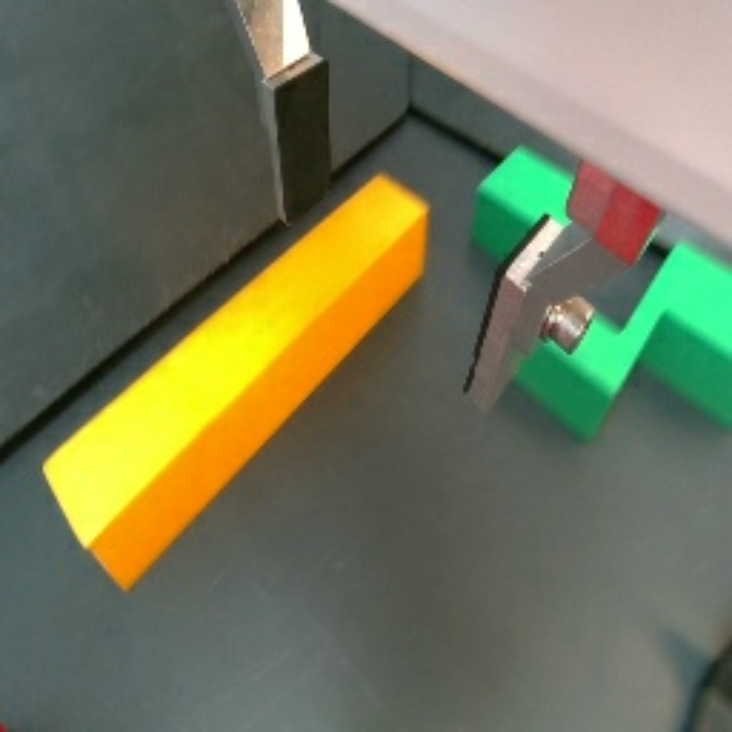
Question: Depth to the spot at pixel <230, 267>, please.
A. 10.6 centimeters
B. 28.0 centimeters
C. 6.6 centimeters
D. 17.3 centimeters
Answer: B

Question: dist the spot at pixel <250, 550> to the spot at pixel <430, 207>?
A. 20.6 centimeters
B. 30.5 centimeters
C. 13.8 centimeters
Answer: A

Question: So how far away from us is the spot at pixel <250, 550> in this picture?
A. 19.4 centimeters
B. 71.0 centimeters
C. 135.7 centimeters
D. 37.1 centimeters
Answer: A

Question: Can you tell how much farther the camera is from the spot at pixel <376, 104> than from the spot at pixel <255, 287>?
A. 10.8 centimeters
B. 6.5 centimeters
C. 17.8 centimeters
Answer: A

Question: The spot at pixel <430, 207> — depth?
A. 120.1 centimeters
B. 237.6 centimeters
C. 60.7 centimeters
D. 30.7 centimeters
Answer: D

